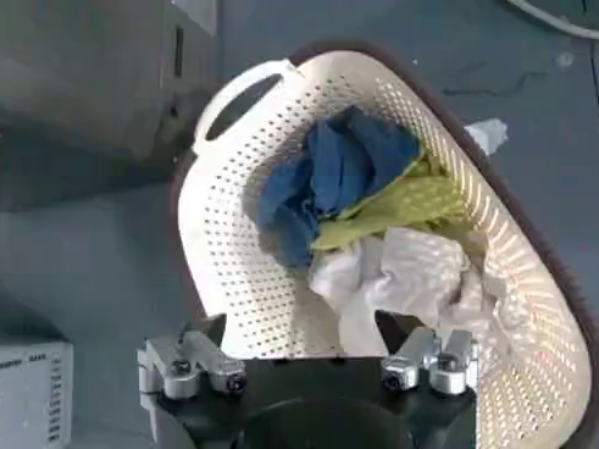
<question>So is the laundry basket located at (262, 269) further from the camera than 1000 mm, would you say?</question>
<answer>No</answer>
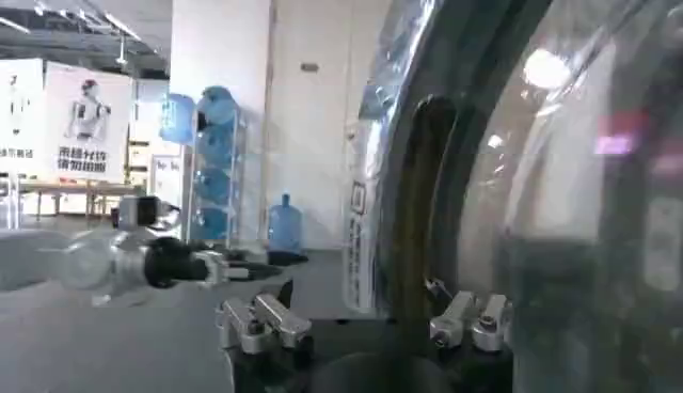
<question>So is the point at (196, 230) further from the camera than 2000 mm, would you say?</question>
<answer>Yes</answer>
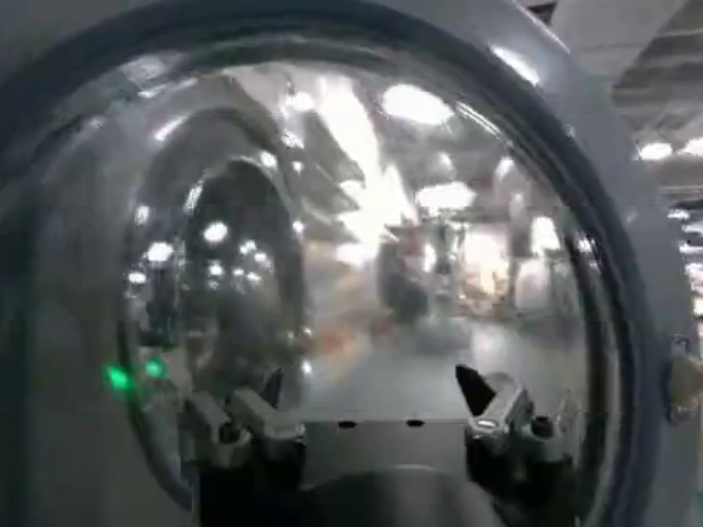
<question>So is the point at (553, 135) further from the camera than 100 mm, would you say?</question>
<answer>Yes</answer>
